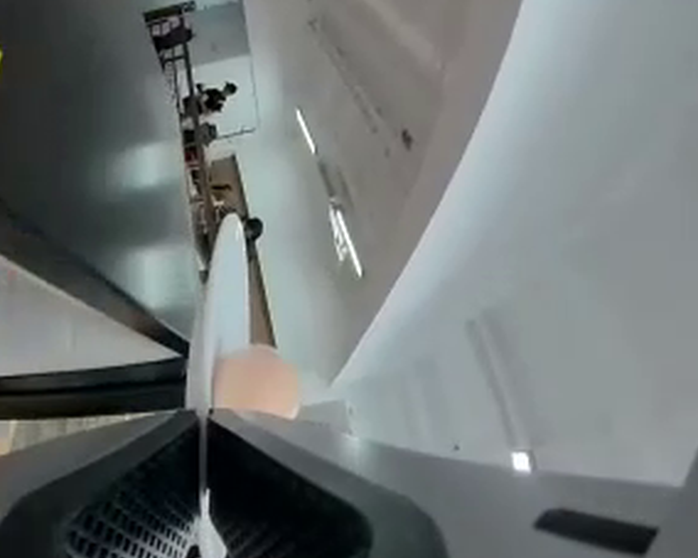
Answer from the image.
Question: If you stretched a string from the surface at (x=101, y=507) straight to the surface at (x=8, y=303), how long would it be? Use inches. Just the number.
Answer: 15.6

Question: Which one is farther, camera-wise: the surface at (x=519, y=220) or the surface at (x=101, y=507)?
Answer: surface at (x=519, y=220)

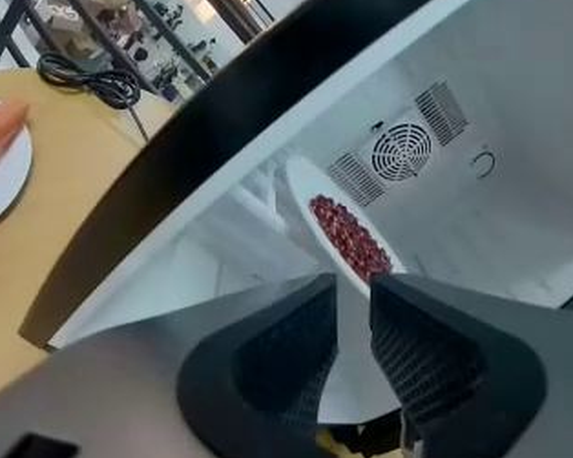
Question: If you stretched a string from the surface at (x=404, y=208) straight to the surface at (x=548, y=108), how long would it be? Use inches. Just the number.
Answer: 9.1

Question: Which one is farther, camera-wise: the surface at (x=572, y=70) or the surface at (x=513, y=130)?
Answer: surface at (x=513, y=130)

